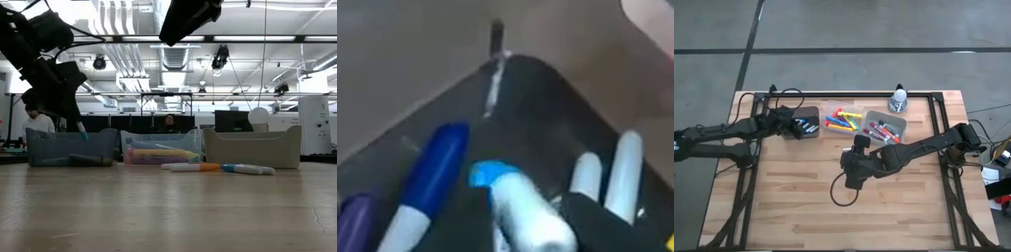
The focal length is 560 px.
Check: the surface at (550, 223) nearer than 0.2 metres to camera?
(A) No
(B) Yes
B
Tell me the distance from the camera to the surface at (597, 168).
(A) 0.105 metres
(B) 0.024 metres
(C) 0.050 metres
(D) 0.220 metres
D
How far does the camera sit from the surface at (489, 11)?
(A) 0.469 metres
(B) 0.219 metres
B
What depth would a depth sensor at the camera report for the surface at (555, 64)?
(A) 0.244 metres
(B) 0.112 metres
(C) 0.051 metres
A
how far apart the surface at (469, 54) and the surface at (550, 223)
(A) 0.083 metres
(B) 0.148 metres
B
